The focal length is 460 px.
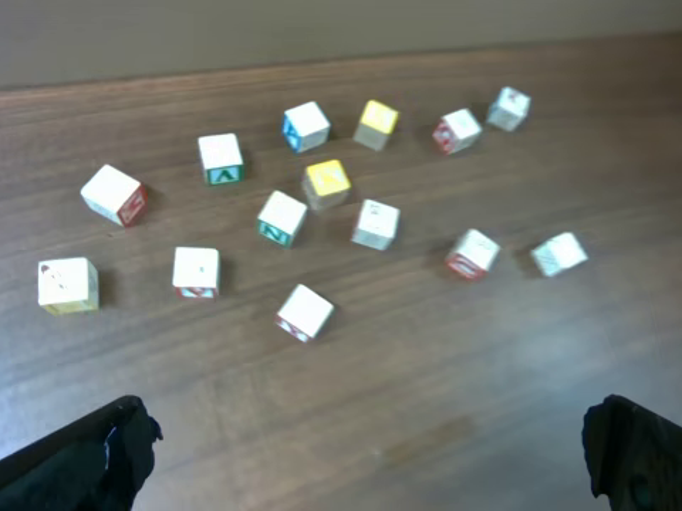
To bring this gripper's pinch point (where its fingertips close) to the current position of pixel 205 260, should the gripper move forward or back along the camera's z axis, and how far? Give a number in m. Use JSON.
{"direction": "forward", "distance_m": 0.255}

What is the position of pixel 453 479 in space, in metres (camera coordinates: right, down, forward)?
(0.089, 0.176, 0.355)

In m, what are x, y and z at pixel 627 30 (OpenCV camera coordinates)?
(0.399, -0.314, 0.609)

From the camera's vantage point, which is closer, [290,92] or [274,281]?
[274,281]

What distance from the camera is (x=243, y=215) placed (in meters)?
0.40

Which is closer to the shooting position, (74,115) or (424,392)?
(424,392)

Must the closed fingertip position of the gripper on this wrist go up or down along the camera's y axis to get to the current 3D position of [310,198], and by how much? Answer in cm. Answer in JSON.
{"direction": "up", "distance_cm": 8.4}

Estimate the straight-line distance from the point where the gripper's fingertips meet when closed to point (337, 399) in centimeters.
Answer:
27.7

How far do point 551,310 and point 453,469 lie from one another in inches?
6.93

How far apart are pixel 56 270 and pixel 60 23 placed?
190 millimetres

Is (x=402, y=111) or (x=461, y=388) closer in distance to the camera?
(x=461, y=388)

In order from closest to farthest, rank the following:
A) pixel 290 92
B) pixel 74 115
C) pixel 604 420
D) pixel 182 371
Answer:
pixel 604 420, pixel 182 371, pixel 74 115, pixel 290 92

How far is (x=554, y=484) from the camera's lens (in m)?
0.37

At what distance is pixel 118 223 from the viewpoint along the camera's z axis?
37.6cm

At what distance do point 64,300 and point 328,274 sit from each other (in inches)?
7.52

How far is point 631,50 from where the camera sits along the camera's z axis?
1.960 ft

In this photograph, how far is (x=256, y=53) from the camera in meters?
0.45

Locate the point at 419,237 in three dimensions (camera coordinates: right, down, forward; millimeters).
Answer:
(74, -16, 427)

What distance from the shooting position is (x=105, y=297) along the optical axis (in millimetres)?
356

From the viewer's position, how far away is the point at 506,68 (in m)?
0.53

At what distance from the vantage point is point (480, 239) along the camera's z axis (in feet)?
1.32

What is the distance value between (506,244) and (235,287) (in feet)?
0.85

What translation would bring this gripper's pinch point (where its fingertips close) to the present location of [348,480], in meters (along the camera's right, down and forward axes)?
(0.000, 0.133, 0.246)

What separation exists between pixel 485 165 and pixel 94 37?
36.8 centimetres

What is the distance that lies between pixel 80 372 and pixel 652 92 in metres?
0.71

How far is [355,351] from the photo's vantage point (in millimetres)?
377

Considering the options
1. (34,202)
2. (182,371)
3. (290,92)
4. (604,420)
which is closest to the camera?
(604,420)
